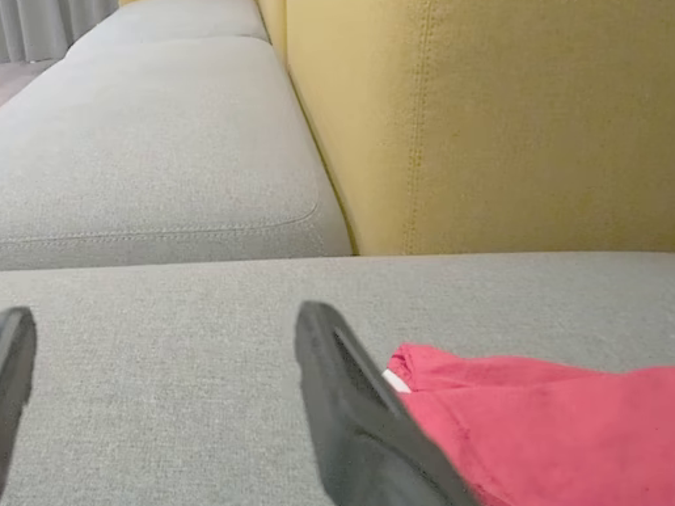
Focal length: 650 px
Operator: Give me the depth of point <125, 492>. Use centimetres. Answer in a sentence.
Robot: It's 27cm away.
Operator: Estimate how far from the lens point <227, 501> is. Use centimetres. Answer in a sentence.
Robot: Its depth is about 27cm.
Operator: What distance separates point <579, 430> from the camera in centimetres? Tell me briefly.
Robot: Depth: 29cm.
